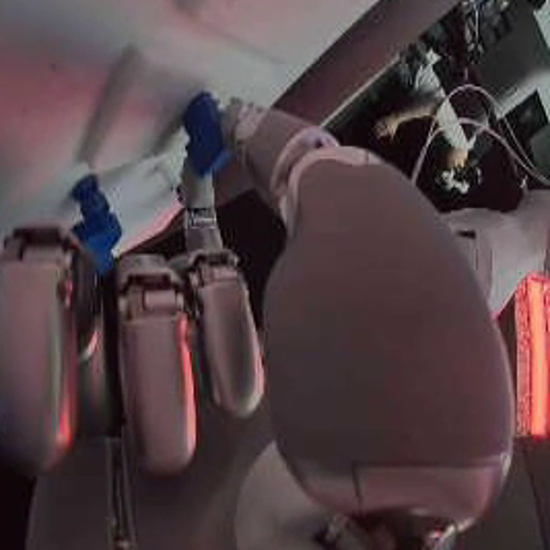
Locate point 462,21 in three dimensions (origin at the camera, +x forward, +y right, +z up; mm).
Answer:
(475, 476, 479)

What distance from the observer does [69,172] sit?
0.094m

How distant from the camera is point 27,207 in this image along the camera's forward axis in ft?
0.282

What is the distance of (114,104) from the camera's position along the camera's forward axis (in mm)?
77

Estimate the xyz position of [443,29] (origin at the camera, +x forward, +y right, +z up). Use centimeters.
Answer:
(54.6, 46.8, 50.9)

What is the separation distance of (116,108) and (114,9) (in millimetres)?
32

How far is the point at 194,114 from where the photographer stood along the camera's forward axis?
11.2cm

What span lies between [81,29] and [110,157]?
0.055 meters

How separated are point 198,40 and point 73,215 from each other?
101 mm

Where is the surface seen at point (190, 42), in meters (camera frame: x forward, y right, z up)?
(0.081, -0.030, 0.065)

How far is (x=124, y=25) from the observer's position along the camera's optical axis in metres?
0.057

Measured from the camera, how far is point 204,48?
8.9 cm

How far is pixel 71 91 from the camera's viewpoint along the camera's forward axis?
0.204ft

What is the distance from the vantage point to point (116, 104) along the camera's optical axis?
0.254 feet

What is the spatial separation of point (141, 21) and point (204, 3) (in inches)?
0.79

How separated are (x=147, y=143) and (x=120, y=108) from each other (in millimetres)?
35

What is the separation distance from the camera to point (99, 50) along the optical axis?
2.30 inches

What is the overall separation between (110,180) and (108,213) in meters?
0.021
